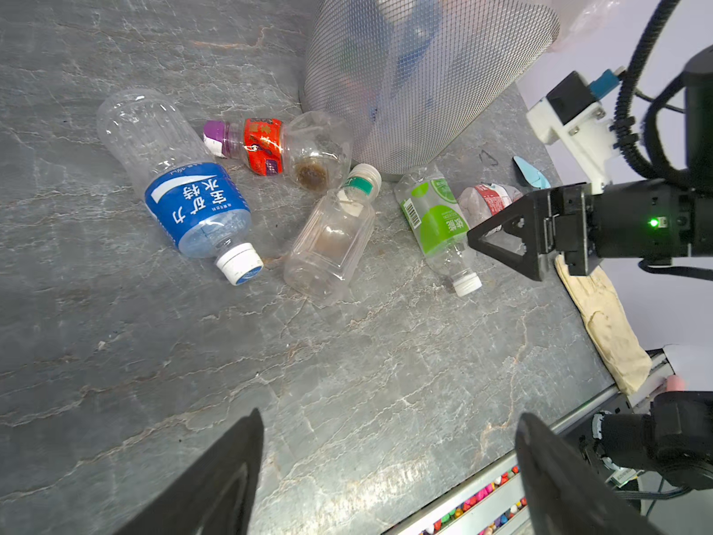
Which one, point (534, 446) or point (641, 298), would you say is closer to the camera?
point (534, 446)

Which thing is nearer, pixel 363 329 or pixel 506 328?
pixel 363 329

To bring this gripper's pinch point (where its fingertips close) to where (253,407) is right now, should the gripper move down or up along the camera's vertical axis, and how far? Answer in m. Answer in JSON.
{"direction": "down", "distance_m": 0.060}

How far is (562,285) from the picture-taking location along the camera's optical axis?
50.1cm

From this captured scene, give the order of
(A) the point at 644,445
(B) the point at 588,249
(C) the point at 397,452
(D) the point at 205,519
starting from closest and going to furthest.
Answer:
1. (D) the point at 205,519
2. (B) the point at 588,249
3. (C) the point at 397,452
4. (A) the point at 644,445

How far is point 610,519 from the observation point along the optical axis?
0.054 metres

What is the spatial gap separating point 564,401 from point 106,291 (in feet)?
1.772

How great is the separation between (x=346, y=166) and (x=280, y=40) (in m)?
0.247

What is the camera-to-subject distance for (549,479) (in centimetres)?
7.2

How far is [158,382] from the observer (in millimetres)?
246

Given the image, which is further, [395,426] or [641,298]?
[641,298]

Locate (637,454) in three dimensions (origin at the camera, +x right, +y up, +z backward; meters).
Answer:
(0.352, -0.219, -0.349)

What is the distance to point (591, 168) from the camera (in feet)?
0.737

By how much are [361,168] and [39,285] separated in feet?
0.957

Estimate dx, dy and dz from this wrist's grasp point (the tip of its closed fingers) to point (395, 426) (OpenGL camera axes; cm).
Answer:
(3.3, -10.0, -20.9)

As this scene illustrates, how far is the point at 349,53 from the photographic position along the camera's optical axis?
29.6 cm

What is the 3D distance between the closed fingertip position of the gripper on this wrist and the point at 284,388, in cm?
20.2

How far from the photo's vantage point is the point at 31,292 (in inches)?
9.35

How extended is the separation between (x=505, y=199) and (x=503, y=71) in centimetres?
19.7

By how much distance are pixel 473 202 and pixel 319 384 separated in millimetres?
297

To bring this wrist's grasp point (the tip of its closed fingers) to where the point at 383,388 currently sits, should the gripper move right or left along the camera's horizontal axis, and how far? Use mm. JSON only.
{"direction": "right", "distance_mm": 22}

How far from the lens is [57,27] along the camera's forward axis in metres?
0.313

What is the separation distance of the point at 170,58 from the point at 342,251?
0.289 meters

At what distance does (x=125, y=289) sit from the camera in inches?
10.20

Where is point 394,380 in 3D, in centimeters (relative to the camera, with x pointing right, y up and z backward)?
(4.3, -11.2, -32.0)

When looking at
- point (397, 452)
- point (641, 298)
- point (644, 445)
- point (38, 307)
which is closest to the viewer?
point (38, 307)

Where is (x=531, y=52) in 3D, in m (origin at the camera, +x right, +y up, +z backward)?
(0.157, 0.179, -0.254)
